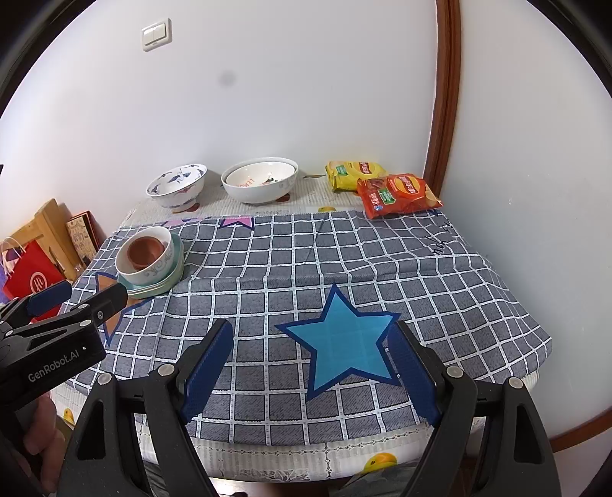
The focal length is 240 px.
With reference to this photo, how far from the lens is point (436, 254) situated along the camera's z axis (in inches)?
15.37

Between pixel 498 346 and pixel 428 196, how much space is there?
0.368 meters

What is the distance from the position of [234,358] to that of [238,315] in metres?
0.070

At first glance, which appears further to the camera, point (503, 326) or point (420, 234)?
point (420, 234)

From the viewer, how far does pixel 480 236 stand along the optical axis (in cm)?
52.9

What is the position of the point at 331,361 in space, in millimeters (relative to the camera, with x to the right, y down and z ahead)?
(26, 129, 280)

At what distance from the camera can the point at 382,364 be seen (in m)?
0.274

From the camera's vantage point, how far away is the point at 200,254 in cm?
43.1

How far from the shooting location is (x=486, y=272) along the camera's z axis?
0.369m

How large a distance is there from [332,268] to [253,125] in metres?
0.467

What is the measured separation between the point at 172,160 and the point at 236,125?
23.1 centimetres

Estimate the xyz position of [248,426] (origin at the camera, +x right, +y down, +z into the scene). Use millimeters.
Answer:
(-73, 191, 216)

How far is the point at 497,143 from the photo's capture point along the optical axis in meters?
0.392

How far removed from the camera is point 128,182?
59.0 centimetres

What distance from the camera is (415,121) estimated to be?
58.5 centimetres

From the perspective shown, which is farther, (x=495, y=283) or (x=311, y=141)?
(x=311, y=141)

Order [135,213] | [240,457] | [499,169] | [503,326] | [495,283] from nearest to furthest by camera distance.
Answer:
[240,457], [503,326], [495,283], [499,169], [135,213]
